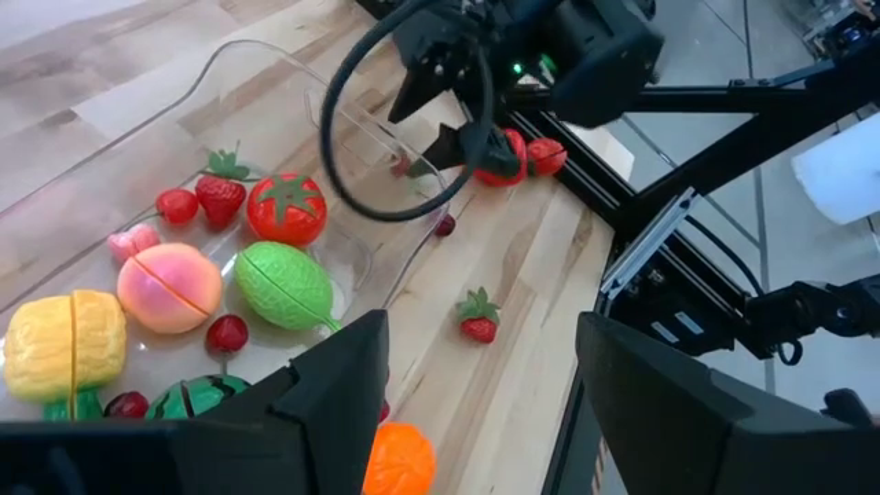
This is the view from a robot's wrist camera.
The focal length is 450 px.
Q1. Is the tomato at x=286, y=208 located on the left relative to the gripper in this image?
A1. yes

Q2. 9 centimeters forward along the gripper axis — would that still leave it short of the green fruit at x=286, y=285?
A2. yes

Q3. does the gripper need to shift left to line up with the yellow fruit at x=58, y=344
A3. yes

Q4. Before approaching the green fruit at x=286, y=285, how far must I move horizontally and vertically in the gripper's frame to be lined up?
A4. left: 11.0 centimeters; down: 6.0 centimeters

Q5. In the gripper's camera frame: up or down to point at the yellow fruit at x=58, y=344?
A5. down

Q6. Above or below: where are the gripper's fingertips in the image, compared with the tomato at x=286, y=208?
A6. below

